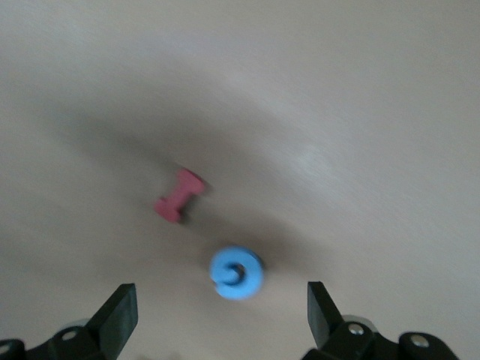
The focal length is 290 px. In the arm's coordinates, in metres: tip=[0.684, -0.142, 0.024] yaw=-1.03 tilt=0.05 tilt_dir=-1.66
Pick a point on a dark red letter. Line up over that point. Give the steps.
Dark red letter: pixel (180, 196)
Going straight down, the gripper lands at: (222, 270)
Offset right in the picture ≈ -0.026 m
Offset up in the picture ≈ 0.048 m
Picture right, in the arm's axes = (cos(yaw), sin(yaw)) = (cos(-1.03), sin(-1.03)) = (0.515, -0.857)
Picture up, in the arm's axes = (-sin(yaw), cos(yaw)) = (0.857, 0.515)
Move = offset right * picture right + offset up * picture up = -0.026 * (0.515, -0.857) + 0.048 * (0.857, 0.515) = (0.028, 0.047) m
Goal = tip + move = (0.684, -0.142) + (0.028, 0.047) = (0.712, -0.095) m
Distance to move = sqrt(0.028^2 + 0.047^2) = 0.055 m
Lined up to begin with (within 0.02 m)? 0.055 >= 0.02, so no
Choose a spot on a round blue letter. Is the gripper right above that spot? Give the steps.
Round blue letter: pixel (236, 273)
Going straight down, the gripper lands at: (222, 270)
Offset right in the picture ≈ 0.008 m
Offset up in the picture ≈ -0.002 m
Picture right, in the arm's axes = (cos(yaw), sin(yaw)) = (cos(-1.03), sin(-1.03)) = (0.515, -0.857)
Picture up, in the arm's axes = (-sin(yaw), cos(yaw)) = (0.857, 0.515)
Move = offset right * picture right + offset up * picture up = 0.008 * (0.515, -0.857) + (-0.002) * (0.857, 0.515) = (0.002, -0.008) m
Goal = tip + move = (0.684, -0.142) + (0.002, -0.008) = (0.686, -0.150) m
Distance to move = sqrt(0.002^2 + (-0.008)^2) = 0.008 m
Lined up (within 0.02 m)? 0.008 < 0.02, so yes
